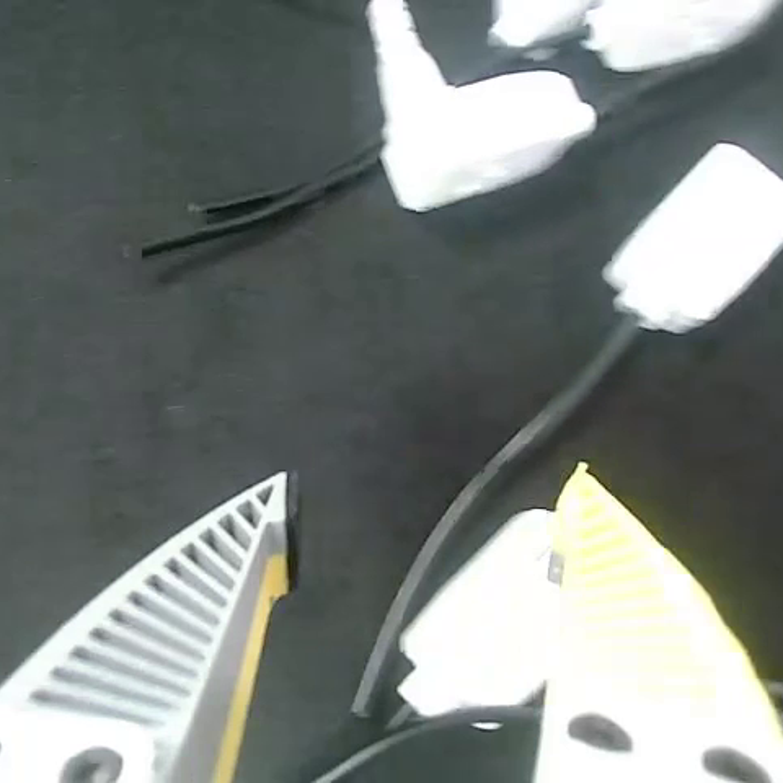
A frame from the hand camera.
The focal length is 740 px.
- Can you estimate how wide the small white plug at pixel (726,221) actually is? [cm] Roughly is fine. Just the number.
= 3
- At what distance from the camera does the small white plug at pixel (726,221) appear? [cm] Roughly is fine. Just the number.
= 20
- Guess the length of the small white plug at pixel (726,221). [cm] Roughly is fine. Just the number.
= 5
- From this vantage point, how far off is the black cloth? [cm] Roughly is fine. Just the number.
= 20
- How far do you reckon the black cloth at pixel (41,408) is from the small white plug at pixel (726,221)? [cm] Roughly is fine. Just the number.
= 19
